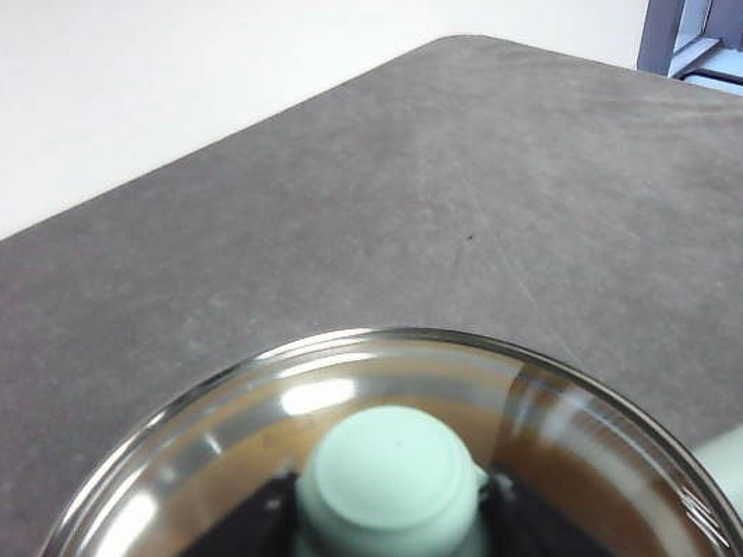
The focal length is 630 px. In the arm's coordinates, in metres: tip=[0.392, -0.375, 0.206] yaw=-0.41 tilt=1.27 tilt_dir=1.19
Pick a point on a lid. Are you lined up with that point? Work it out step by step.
Lid: at (605, 462)
Spot straight below the gripper: (398, 488)
Offset right in the picture ≈ 0.052 m
Offset up in the picture ≈ 0.035 m
Picture right, in the arm's axes = (cos(yaw), sin(yaw)) = (cos(-0.41), sin(-0.41)) = (0.917, -0.399)
Picture up, in the arm's axes = (-sin(yaw), cos(yaw)) = (0.399, 0.917)
Move = offset right * picture right + offset up * picture up = 0.052 * (0.917, -0.399) + 0.035 * (0.399, 0.917) = (0.062, 0.011) m
Goal = tip + move = (0.392, -0.375) + (0.062, 0.011) = (0.454, -0.364) m
Distance to move = sqrt(0.062^2 + 0.011^2) = 0.063 m
Lined up (within 0.02 m)? 0.063 >= 0.02, so no
